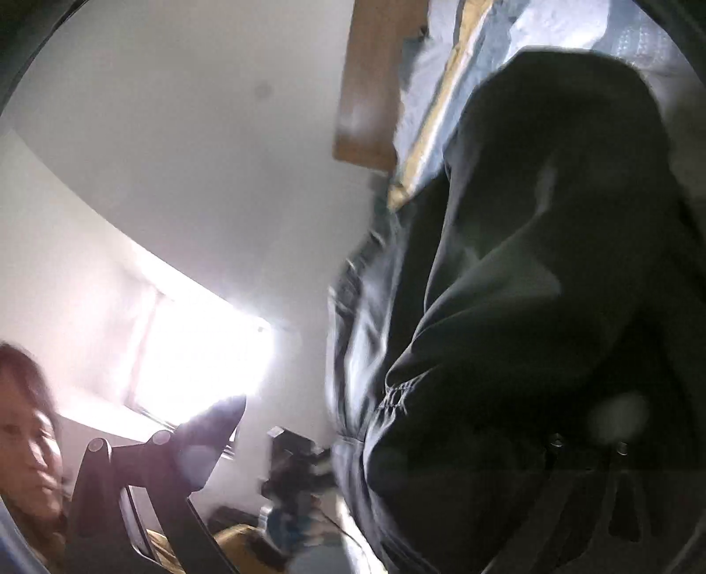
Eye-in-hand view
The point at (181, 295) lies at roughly 180cm from the camera.
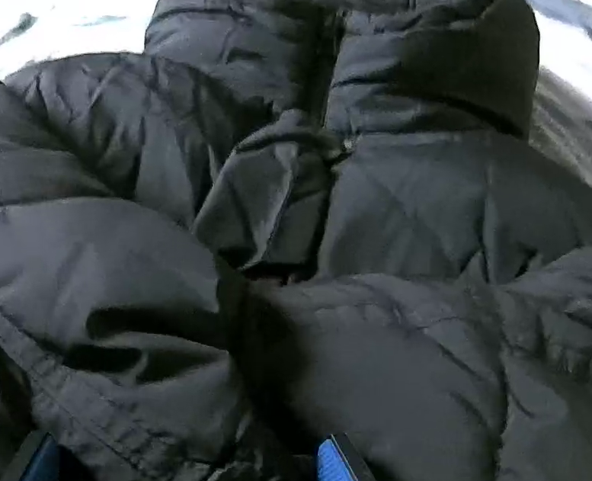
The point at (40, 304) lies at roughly 12cm from the camera.
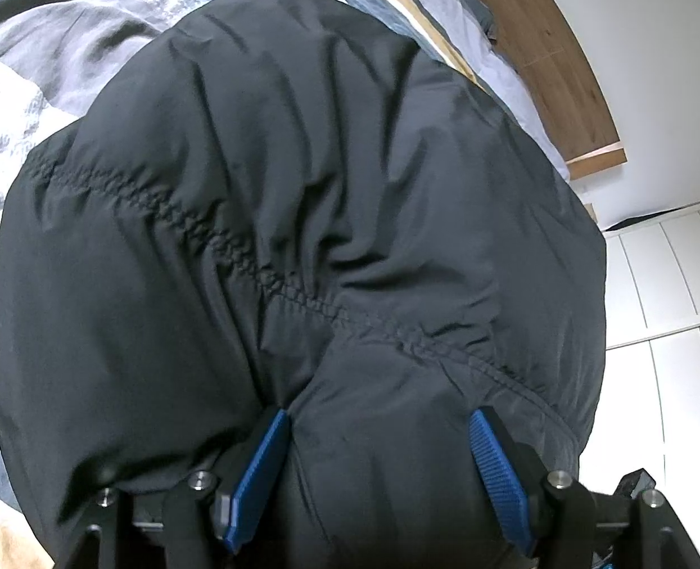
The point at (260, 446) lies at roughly 9cm from the camera.
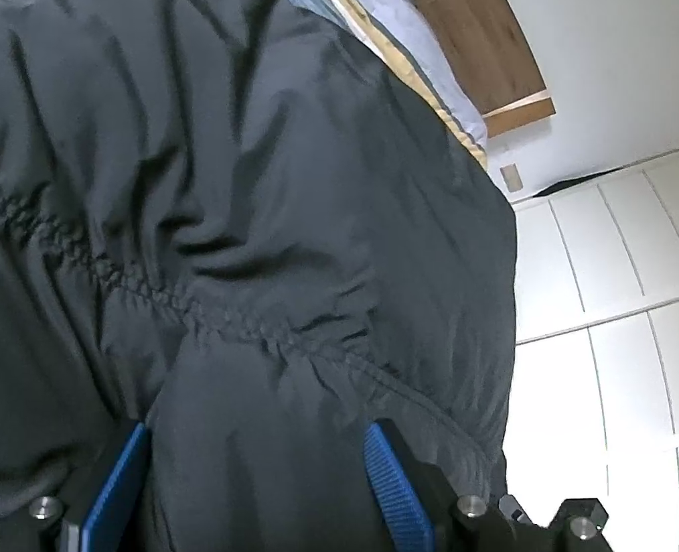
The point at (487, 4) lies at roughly 126cm from the camera.
